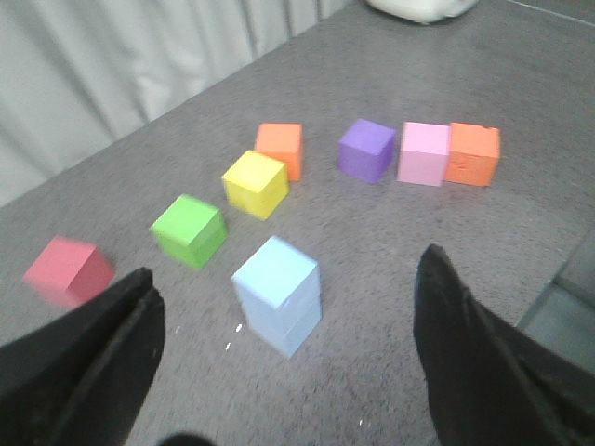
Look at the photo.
Relative to the camera, the spot at [100, 58] is deeper than the spot at [314, 288] by 20.4 cm.
Relative to the camera, the spot at [190, 69] is deeper than the spot at [187, 291] by 23.2 cm.
Relative to the camera, the spot at [165, 411] is deeper than the spot at [561, 409] by 41.0 cm.
The camera's distance to the spot at [35, 350] comes out to 7.2 cm.
